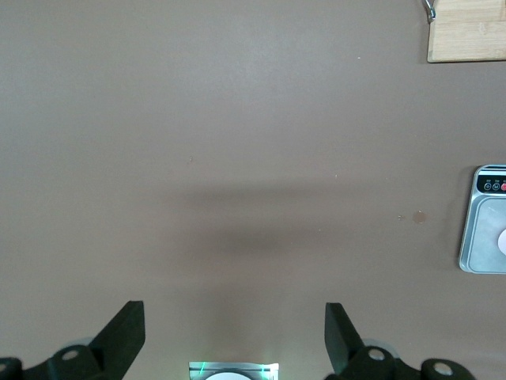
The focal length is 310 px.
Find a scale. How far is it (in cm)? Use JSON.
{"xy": [484, 241], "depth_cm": 54.1}
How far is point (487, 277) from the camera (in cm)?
59.3
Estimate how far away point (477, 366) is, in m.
0.64
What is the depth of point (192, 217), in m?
0.58
